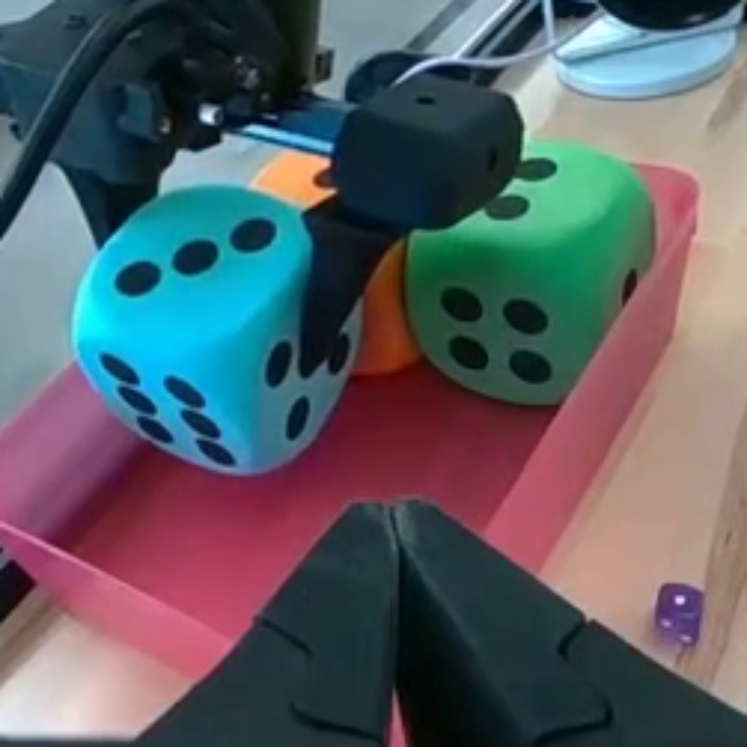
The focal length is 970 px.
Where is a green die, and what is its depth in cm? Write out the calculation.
Location: (522, 278)
Edges: (453, 375), (594, 151)
Span in pixels = sqrt((594 - 453)^2 + (375 - 151)^2) = 265 px
Actual span ≈ 10.3 cm
Depth = focal length * actual span / span in pixels = 970 * 10.3 / 265 = 37.7 cm
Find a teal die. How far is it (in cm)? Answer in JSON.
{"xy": [186, 328], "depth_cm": 31.2}
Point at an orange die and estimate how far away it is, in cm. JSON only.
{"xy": [397, 346], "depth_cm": 40.2}
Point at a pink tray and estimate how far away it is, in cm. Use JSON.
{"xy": [159, 546], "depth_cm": 38.4}
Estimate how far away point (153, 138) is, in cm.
29.8
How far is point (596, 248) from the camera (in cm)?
34.6
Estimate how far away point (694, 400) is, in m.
0.37
